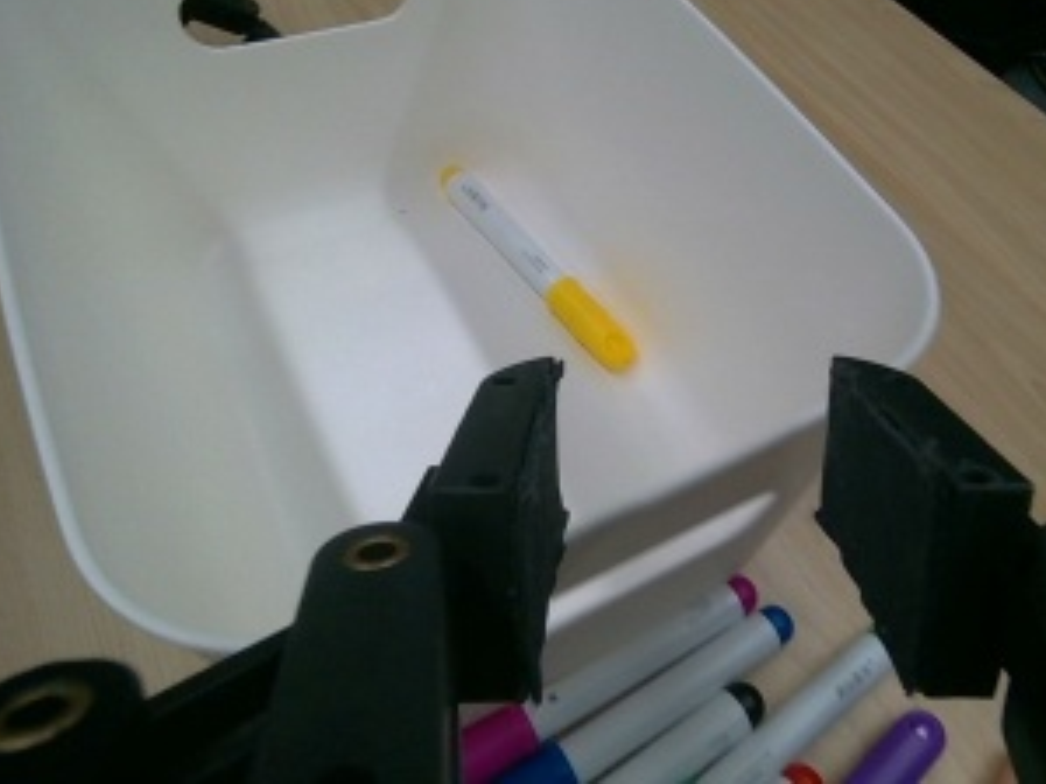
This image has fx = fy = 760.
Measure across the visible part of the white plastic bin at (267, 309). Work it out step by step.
Physical span ≈ 18.4 cm
Opposite edges: (5, 302), (935, 302)
Span in pixels = 935 - 5 = 930 px
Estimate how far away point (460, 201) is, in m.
0.360
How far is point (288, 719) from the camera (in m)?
0.050
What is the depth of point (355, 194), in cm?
35.1
